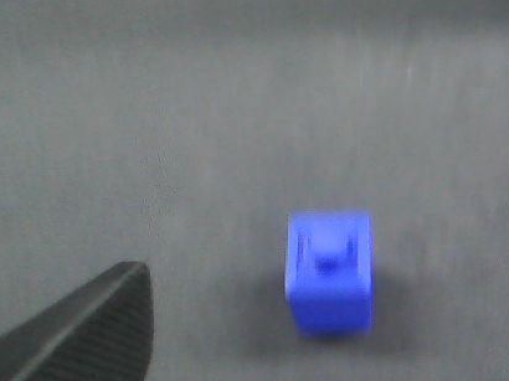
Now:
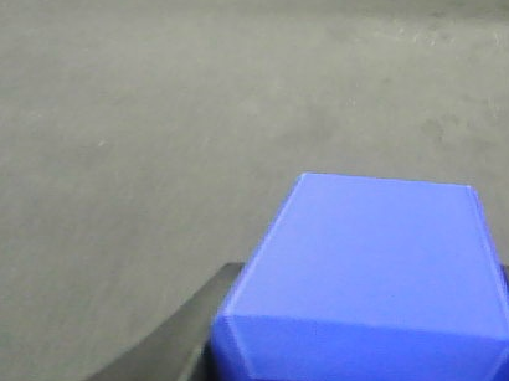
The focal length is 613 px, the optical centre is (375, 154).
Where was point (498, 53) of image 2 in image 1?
[492, 95]
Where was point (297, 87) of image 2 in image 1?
[237, 178]
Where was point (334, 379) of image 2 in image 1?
out of view
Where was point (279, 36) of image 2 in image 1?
[211, 81]
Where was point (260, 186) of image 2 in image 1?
[194, 372]
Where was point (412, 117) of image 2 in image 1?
[385, 224]
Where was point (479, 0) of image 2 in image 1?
out of view
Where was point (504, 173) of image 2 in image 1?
[502, 321]
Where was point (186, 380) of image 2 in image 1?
on the gripper
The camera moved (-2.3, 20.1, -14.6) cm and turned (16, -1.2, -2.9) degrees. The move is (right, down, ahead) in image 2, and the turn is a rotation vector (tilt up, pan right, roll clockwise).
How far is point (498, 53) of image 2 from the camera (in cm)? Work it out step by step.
Match in image 1: (492, 95)
Lens distortion: small
Without the rotation = (492, 95) rotated by (-16, 1.2, 2.9) degrees = (506, 274)
Parallax in y = 274 − 53 = 221 px
Pixels from centre = 274 − 154 = 120 px
Depth = (focal length × move down − pixels from centre × move ahead) ÷ parallax = (613 × 20.1 − 120 × (-14.6)) ÷ 221 = (12321.3 − (-1752)) ÷ 221 = 14073.3 ÷ 221 = 63.7 cm
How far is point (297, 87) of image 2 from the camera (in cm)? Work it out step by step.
Match in image 1: (237, 178)
Lens distortion: small
Without the rotation = (237, 178) rotated by (-16, 1.2, 2.9) degrees = (238, 348)
Parallax in y = 348 − 87 = 261 px
Pixels from centre = 348 − 154 = 194 px
Depth = (focal length × move down − pixels from centre × move ahead) ÷ parallax = (613 × 20.1 − 194 × (-14.6)) ÷ 261 = (12321.3 − (-2832.4)) ÷ 261 = 15153.7 ÷ 261 = 58.1 cm
